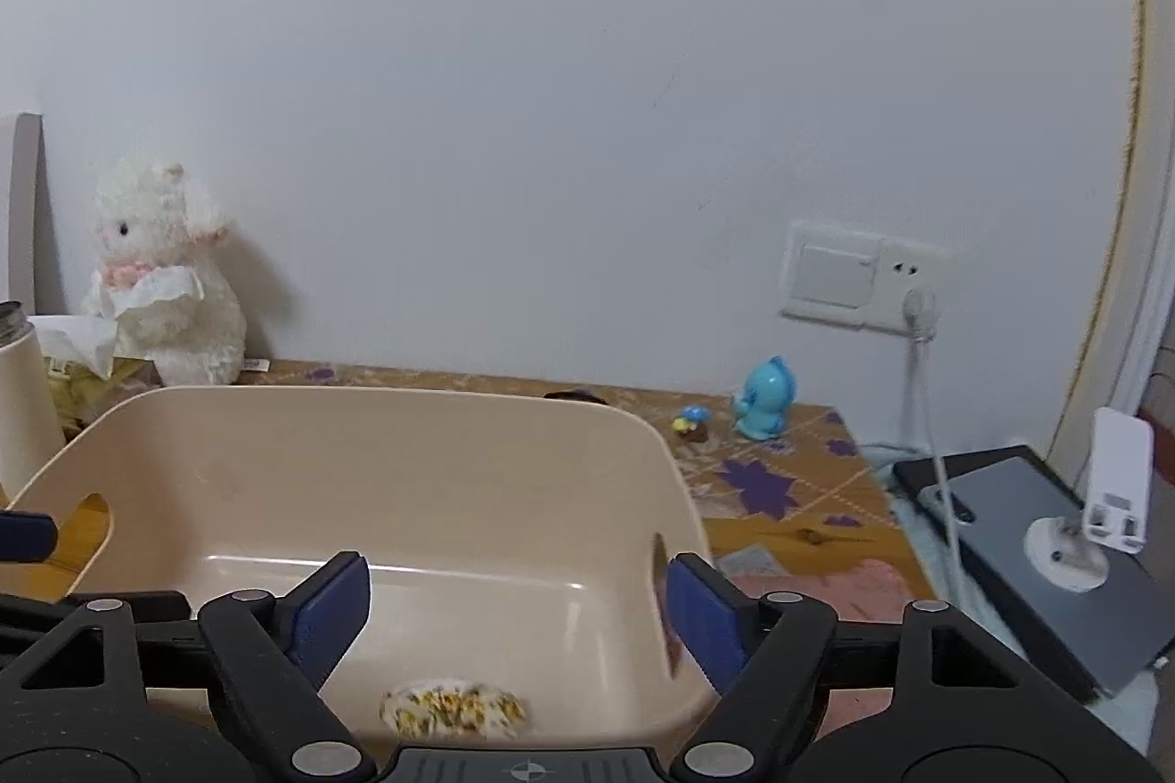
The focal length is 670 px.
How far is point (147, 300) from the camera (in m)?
0.490
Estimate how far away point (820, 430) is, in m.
0.577
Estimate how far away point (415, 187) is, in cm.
56.8
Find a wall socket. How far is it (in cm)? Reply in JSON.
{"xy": [850, 278], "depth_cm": 56.3}
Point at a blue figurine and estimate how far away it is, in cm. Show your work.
Position in the image: (771, 387)
Edge pixels: (751, 439), (778, 356)
Size in the image = sqrt((778 - 751)**2 + (439 - 356)**2) = 87 px
Actual size ~ 7.5 cm
Distance from the camera = focal length * actual size / size in the image = 670 * 7.5 / 87 = 57.8 cm
